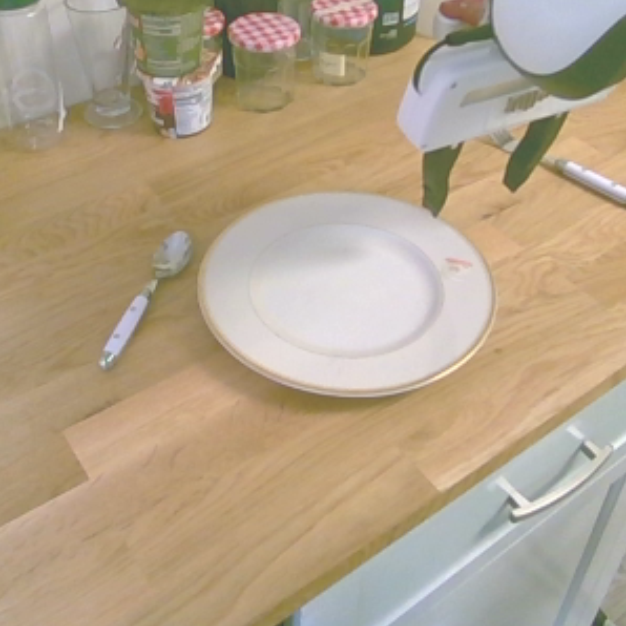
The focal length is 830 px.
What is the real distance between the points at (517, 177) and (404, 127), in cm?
16.8
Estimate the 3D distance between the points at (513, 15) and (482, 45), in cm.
13.5
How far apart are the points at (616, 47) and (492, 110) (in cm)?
20.7
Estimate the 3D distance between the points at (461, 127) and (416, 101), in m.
0.045
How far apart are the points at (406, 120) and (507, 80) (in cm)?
8.0
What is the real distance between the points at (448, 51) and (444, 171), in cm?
12.0
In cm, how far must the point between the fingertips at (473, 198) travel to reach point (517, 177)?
4.4
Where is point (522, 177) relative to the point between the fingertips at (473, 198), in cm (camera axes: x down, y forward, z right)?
-1.9, -0.6, 4.1
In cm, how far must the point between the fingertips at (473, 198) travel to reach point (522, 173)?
4.7
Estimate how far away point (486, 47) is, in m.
0.600
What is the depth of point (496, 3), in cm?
58.7
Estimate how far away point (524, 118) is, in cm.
65.7
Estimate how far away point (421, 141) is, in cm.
62.2
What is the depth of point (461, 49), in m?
0.591
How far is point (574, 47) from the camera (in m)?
0.438
